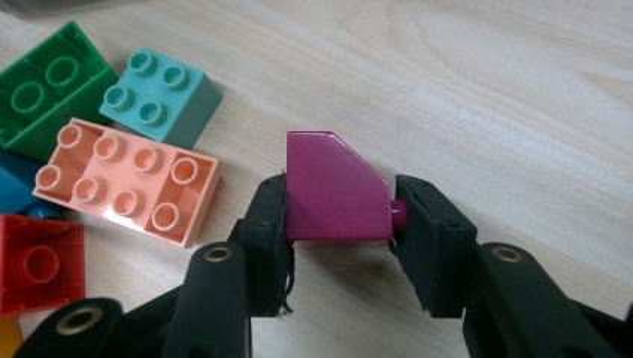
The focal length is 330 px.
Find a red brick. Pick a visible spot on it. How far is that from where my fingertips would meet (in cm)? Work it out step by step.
Where the fingertips would meet: pixel (341, 197), depth ≈ 11.2 cm
Red brick: pixel (36, 261), depth ≈ 11.3 cm
Ahead = object depth − fingertip depth = 11.3 − 11.2 = 0.1 cm
Right of the fingertips ≈ -10.6 cm
Down from the fingertips ≈ 2.2 cm
Total distance = √(ahead² + right² + down²) = √(0.1² + (-10.6)² + 2.2²) = 10.8 cm
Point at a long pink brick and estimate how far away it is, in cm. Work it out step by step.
Position in the image: (127, 179)
Edges: (112, 221), (141, 138)
Span in the image = √((141 − 112)² + (221 − 138)²) = 88 px
Real span ≈ 3.1 cm
Distance from the camera = focal length × real span / span in the image = 330 × 3.1 / 88 = 11.6 cm
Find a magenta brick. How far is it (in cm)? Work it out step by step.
Position in the image: (336, 185)
Edges: (287, 186), (388, 186)
Span in the image = 388 − 287 = 101 px
Real span ≈ 2.8 cm
Distance from the camera = focal length × real span / span in the image = 330 × 2.8 / 101 = 9.1 cm
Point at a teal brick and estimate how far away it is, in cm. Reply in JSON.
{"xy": [160, 93], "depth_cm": 12.2}
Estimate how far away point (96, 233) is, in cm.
13.1
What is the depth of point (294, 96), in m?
0.14
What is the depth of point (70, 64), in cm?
12.9
